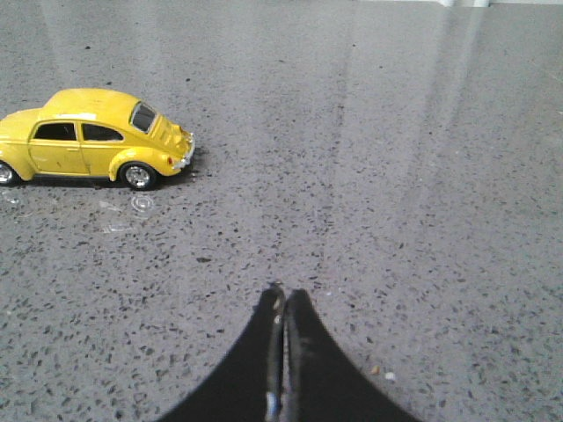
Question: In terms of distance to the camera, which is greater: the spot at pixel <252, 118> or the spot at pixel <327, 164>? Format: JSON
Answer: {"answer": "spot at pixel <252, 118>"}

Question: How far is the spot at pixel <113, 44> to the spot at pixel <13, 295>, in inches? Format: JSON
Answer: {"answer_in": 12.2}

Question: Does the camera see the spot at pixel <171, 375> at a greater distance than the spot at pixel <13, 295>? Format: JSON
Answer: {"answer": false}

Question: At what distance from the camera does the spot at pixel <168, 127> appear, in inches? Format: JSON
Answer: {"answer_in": 9.3}

